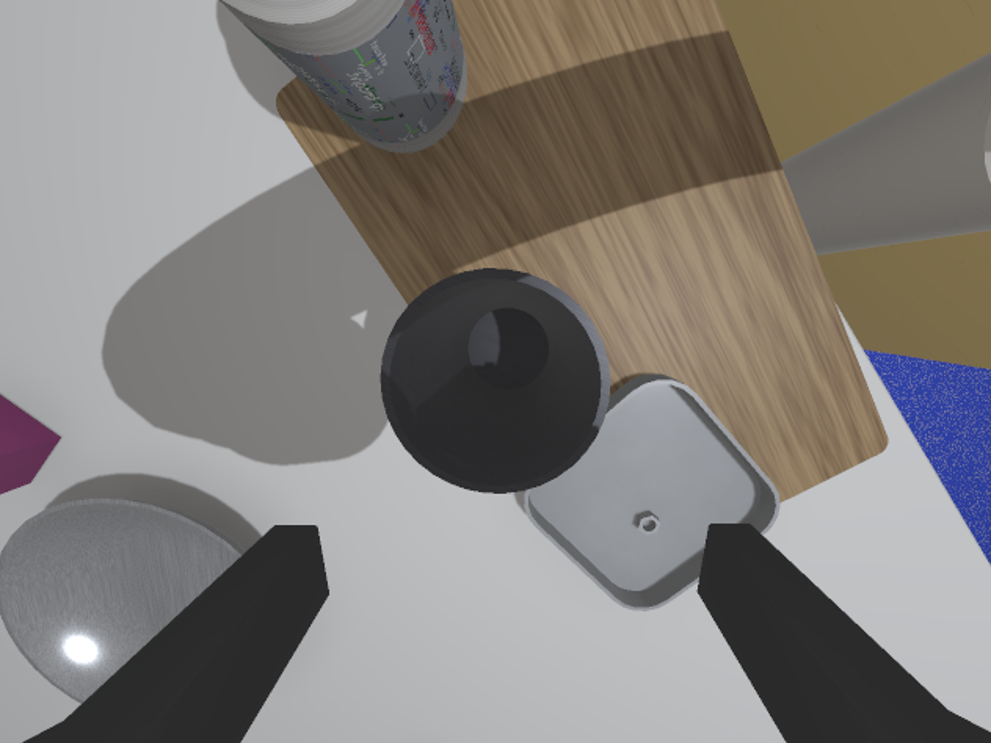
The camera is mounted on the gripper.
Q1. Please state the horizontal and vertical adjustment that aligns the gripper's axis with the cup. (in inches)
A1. 0.5 inches to the left, 0.0 inches up

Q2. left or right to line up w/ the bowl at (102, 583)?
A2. left

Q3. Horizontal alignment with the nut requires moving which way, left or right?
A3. right

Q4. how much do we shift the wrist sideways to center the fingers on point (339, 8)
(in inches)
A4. 1.8 inches to the left

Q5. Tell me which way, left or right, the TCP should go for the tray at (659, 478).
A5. right

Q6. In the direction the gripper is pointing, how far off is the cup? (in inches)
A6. approximately 6.4 inches

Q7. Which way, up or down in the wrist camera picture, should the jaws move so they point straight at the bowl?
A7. down

